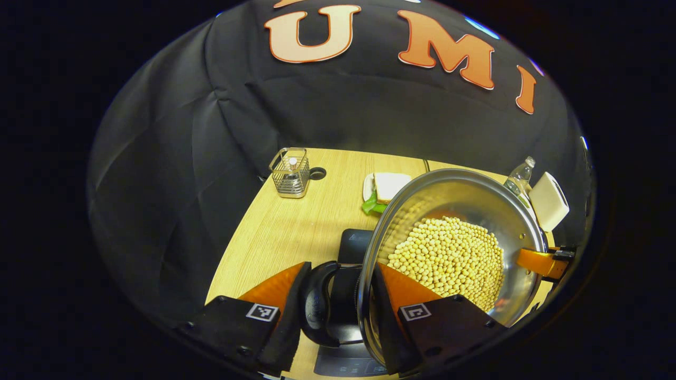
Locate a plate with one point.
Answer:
(368, 188)

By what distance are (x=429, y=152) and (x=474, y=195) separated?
424 mm

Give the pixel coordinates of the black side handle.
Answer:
(316, 304)

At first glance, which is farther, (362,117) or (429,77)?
(362,117)

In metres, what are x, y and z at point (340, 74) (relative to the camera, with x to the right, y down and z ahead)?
(0.008, -0.366, 0.363)

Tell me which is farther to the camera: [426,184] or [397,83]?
[397,83]

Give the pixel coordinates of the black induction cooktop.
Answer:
(351, 245)

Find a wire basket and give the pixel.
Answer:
[290, 174]

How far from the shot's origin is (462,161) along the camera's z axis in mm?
530

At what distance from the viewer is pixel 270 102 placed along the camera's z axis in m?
0.47

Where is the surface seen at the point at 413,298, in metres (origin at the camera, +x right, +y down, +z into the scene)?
(0.044, 0.072, 0.071)

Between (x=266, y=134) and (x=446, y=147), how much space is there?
680 millimetres

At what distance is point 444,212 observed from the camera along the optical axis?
0.625ft

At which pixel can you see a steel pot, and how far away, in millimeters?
(465, 195), 181 millimeters

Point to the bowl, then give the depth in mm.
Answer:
[451,257], 144 mm

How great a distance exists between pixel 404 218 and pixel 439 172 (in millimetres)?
73

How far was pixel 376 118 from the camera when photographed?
0.48 meters

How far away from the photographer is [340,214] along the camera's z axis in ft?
1.35

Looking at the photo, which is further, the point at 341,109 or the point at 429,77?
the point at 341,109

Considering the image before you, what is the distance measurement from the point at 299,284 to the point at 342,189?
1.269 feet

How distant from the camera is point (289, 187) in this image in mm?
420

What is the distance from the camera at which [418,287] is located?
81mm

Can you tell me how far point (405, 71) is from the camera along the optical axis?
308mm
